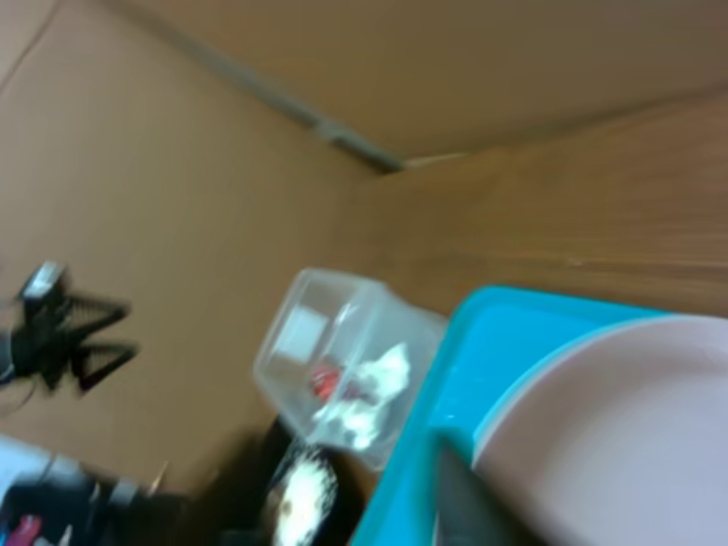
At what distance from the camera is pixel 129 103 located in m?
0.936

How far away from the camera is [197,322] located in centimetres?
99.5

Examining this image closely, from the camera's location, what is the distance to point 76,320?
1.645 ft

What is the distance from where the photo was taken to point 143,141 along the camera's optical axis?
0.947 meters

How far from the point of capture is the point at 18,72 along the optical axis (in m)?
0.871

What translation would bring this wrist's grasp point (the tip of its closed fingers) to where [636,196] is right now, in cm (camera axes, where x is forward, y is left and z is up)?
(33.6, -23.8, 10.1)

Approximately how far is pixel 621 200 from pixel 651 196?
27 mm

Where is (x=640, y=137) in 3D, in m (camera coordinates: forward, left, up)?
(0.457, -0.253, 0.124)

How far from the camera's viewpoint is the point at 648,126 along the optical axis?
17.86 inches

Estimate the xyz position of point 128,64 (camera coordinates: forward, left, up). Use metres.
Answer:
(0.933, 0.459, 0.406)

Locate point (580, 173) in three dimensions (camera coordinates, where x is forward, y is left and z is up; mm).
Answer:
(504, -218, 100)

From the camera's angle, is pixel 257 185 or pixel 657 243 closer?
pixel 657 243

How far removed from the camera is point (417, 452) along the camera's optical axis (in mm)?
511

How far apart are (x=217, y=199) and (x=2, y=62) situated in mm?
448

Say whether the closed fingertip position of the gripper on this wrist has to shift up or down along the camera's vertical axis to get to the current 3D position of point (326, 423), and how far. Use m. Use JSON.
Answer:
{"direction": "down", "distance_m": 0.133}

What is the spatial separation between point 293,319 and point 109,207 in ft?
1.472

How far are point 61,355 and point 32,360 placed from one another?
2.6 cm

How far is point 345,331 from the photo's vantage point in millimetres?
793

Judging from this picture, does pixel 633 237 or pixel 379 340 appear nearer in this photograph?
pixel 633 237

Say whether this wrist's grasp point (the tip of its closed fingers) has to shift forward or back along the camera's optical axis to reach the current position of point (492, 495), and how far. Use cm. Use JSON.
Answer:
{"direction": "back", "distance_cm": 2.9}

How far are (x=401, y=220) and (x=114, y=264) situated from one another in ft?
1.847

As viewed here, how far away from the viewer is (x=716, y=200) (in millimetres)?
366

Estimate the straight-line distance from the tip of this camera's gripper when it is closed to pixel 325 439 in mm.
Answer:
475

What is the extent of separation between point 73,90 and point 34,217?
251mm

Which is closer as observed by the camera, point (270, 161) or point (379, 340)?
point (379, 340)

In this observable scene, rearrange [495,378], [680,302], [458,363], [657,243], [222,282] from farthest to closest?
[222,282]
[458,363]
[495,378]
[657,243]
[680,302]

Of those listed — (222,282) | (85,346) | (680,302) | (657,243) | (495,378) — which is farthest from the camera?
(222,282)
